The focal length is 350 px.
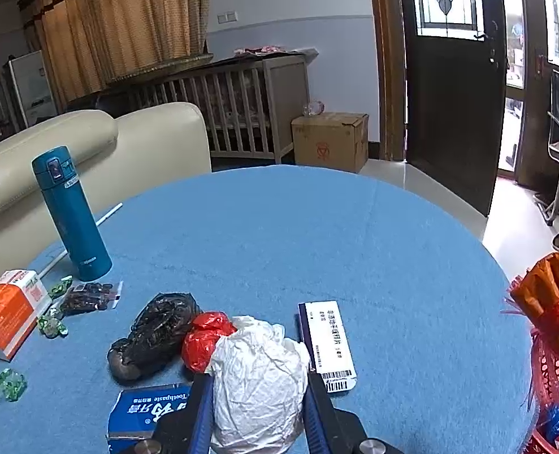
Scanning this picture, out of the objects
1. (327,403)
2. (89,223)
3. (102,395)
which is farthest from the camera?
(89,223)

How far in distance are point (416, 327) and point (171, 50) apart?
3.232 m

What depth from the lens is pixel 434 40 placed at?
1852mm

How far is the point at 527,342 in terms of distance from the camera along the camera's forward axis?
0.325 m

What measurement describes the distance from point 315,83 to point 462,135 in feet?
3.924

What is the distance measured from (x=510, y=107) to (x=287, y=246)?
2743 millimetres

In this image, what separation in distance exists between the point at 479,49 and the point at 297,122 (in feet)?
4.251

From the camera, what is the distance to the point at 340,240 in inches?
21.27

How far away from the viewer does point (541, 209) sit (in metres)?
1.844

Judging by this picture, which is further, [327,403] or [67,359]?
[67,359]

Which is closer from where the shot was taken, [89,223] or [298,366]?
[298,366]

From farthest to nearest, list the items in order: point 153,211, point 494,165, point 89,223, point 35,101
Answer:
point 35,101, point 494,165, point 153,211, point 89,223

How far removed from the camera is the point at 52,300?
469 mm

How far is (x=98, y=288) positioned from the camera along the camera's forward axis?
0.475 m

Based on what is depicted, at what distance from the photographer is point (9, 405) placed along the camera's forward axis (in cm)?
29.1

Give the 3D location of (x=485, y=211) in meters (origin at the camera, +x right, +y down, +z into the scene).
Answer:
(1.218, -0.148, 1.807)

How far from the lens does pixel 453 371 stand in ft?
1.005

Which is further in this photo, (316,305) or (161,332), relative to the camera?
(316,305)

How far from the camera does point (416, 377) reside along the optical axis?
1.006ft

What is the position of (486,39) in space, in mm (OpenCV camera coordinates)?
(1087, -1050, 1408)

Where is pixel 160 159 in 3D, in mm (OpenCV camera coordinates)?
(-334, -205, 951)

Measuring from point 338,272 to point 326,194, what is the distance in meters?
0.260

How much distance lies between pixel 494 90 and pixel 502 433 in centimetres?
182.4
